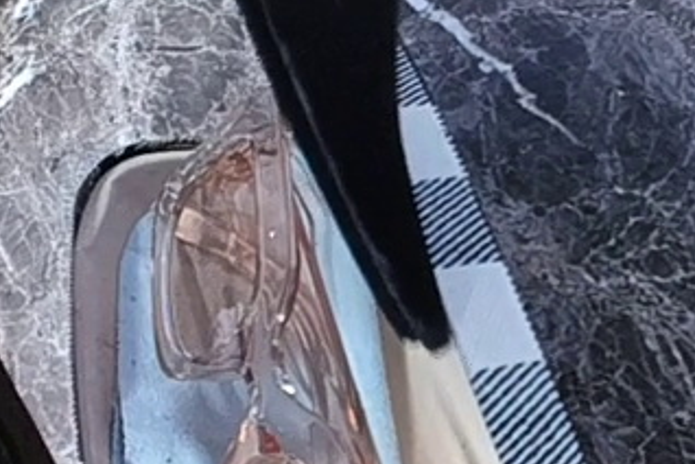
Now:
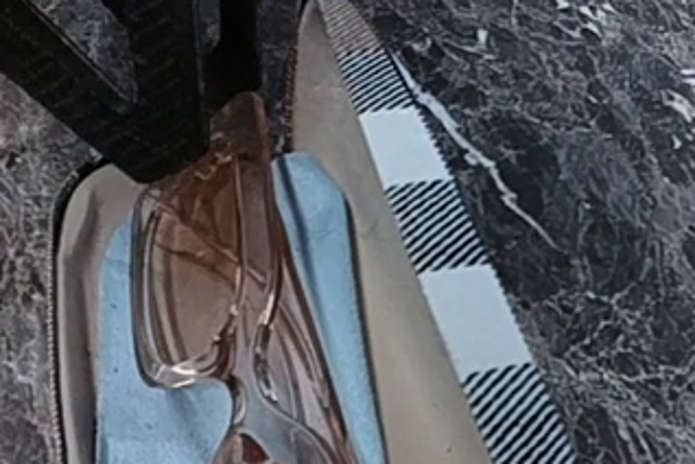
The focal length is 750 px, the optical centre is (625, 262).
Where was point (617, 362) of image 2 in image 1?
[648, 262]
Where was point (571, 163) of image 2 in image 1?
[603, 49]
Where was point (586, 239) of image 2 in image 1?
[617, 129]
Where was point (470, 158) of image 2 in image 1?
[485, 66]
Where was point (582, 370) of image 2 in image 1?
[603, 276]
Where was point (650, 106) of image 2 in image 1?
out of view
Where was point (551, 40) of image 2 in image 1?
out of view
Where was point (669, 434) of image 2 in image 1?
out of view
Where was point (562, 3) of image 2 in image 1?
out of view
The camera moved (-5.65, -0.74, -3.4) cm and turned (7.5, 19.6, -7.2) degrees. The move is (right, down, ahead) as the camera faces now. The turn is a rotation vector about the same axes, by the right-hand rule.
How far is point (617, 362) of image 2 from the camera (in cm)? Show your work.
In image 1: (648, 262)
Lens distortion: small
Corrected for the turn = (648, 262) rotated by (-7.5, -19.6, 7.2) degrees = (376, 350)
Disparity in x = 376 - 617 = -241 px
Pixels from centre = 376 - 625 = -249 px
Depth = (focal length * move right - pixels from centre * move ahead) / disparity = (750 * (-5.65) - (-249) * (-3.4)) / (-241) = (-4237.5 - 846.6) / (-241) = -5084.1 / (-241) = 21.1 cm
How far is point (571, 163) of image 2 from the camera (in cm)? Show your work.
In image 1: (603, 49)
Lens distortion: small
Corrected for the turn = (603, 49) rotated by (-7.5, -19.6, 7.2) degrees = (361, 124)
Disparity in x = 361 - 571 = -210 px
Pixels from centre = 361 - 625 = -264 px
Depth = (focal length * move right - pixels from centre * move ahead) / disparity = (750 * (-5.65) - (-264) * (-3.4)) / (-210) = (-4237.5 - 897.6) / (-210) = -5135.1 / (-210) = 24.5 cm
